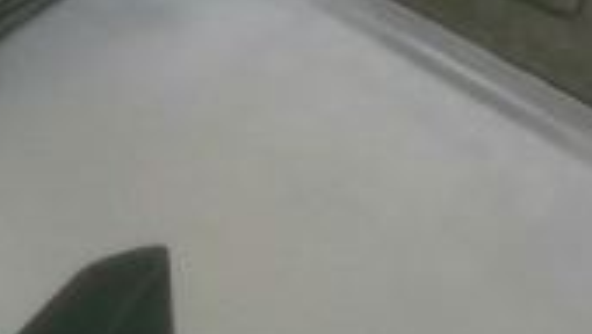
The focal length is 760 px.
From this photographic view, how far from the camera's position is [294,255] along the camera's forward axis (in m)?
0.235

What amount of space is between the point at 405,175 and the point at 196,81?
9.7 centimetres

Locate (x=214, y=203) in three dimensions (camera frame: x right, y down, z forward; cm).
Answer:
(-2.7, 1.3, 25.6)

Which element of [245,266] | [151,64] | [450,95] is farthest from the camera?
[151,64]

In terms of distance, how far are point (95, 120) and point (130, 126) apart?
1.6 cm

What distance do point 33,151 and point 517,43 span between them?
0.182 m

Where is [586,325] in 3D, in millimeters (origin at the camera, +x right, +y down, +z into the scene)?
(82, 44, 204)

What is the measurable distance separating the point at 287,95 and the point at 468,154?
74 millimetres

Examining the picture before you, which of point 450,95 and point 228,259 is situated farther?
point 450,95

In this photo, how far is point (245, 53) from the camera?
0.314m

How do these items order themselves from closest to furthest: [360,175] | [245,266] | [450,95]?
[245,266]
[360,175]
[450,95]

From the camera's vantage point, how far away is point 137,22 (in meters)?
0.340

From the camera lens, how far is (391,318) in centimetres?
21.3

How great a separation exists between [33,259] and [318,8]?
159 mm

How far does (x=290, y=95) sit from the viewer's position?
0.291m

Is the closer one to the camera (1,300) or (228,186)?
(1,300)

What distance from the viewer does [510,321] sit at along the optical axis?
20.8 centimetres

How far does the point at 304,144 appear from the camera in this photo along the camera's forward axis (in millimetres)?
271

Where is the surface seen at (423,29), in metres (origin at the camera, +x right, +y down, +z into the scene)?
(0.052, -0.055, 0.311)

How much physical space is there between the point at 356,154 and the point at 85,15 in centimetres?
15.5

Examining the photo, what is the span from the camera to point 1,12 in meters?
0.357

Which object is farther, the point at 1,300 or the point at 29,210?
the point at 29,210

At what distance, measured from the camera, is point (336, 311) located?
218mm
